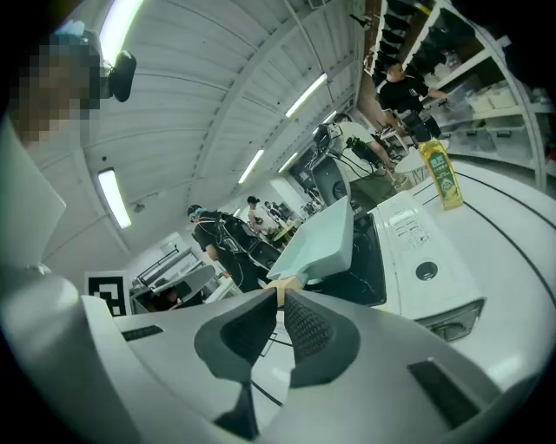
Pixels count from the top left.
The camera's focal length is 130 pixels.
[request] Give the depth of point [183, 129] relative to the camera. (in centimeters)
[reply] The depth is 155.2 cm.
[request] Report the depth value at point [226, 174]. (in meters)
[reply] Somewhere near 3.781 m.
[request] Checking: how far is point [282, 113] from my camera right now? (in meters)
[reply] About 2.937 m.
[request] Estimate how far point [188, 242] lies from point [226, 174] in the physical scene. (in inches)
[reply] 92.0 in
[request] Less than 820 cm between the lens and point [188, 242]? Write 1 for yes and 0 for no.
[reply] 1
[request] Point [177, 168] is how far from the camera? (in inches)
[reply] 83.2 in.
